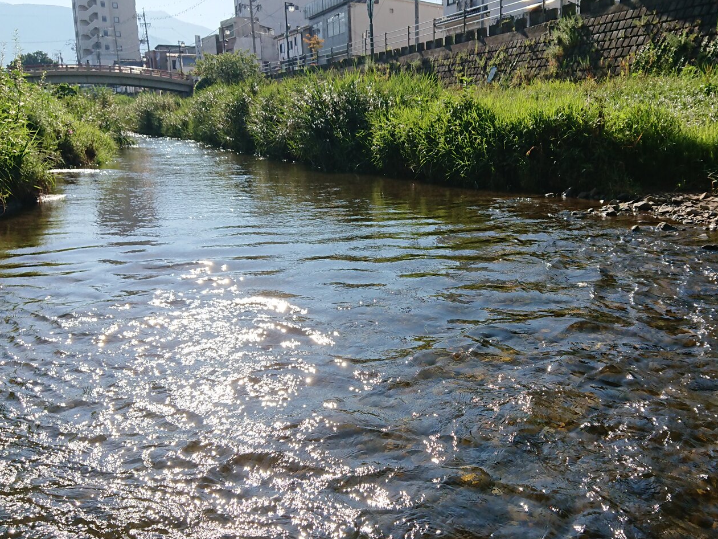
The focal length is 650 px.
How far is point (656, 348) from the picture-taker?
4.58 m

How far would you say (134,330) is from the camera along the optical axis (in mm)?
5322

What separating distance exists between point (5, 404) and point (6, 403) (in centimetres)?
1

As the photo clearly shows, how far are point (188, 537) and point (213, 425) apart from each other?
991 millimetres

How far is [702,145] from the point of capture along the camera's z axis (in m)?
11.1

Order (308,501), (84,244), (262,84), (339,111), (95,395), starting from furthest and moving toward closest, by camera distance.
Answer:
(262,84)
(339,111)
(84,244)
(95,395)
(308,501)

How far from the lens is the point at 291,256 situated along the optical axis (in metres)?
7.96

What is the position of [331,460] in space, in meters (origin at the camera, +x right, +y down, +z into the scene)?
(-0.14, 0.98, 3.35)

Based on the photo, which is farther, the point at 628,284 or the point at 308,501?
the point at 628,284

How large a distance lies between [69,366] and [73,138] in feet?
53.8

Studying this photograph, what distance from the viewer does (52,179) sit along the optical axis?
14.1 meters

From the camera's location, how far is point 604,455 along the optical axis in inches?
127

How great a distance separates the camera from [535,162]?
12541mm

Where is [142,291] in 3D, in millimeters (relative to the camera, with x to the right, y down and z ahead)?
(-2064, 214, 6459)

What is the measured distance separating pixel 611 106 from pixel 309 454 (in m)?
12.0

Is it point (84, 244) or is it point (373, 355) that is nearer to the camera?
point (373, 355)

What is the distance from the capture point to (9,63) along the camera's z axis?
1873 cm

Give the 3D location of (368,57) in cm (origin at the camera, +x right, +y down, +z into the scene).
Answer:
(58, -1186, 3671)

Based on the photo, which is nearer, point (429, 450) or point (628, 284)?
point (429, 450)

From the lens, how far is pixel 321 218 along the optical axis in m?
10.9

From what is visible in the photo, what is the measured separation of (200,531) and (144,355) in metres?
2.21

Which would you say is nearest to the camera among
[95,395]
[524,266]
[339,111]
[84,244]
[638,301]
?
[95,395]

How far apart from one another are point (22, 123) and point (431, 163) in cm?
809
